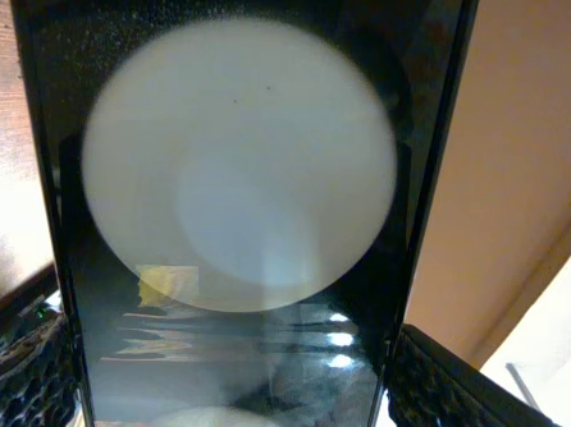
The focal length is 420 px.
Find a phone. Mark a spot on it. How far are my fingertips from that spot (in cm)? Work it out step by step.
Where the fingertips would meet: at (236, 344), depth ≈ 9.5 cm
Phone: at (241, 87), depth ≈ 7.2 cm
Forward = object depth - fingertip depth = 7.2 - 9.5 = -2.3 cm
Right of the fingertips ≈ 0.1 cm
Down from the fingertips ≈ -5.3 cm
Straight-line distance = sqrt(forward^2 + right^2 + down^2) = sqrt((-2.3)^2 + 0.1^2 + (-5.3)^2) = 5.8 cm
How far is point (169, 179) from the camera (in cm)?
7.8
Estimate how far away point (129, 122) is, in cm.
7.4
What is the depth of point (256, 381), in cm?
9.9
